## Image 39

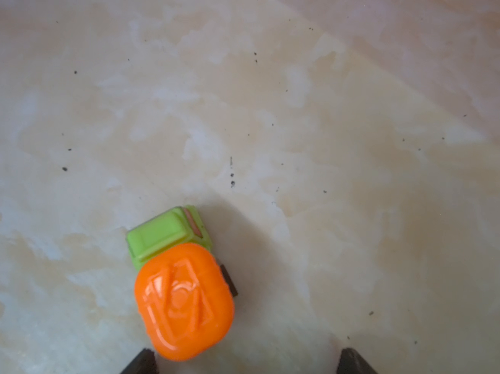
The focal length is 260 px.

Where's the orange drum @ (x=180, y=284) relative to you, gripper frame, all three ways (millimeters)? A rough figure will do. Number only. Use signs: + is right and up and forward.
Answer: -18, 39, -5
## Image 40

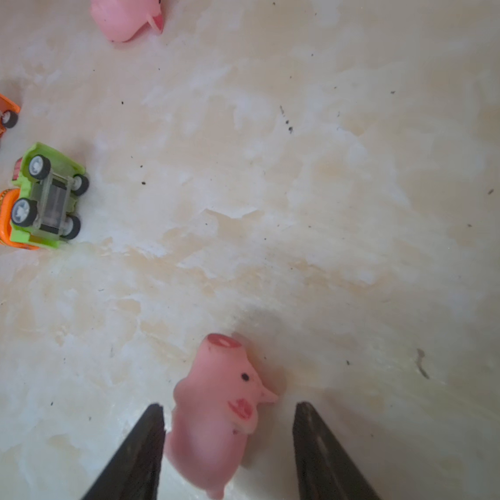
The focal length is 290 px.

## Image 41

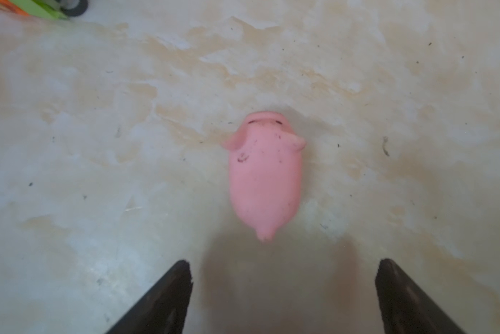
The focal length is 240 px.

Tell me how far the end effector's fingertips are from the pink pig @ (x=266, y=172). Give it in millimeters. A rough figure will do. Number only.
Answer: 37
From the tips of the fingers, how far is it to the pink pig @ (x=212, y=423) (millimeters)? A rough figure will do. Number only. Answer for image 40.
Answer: 4
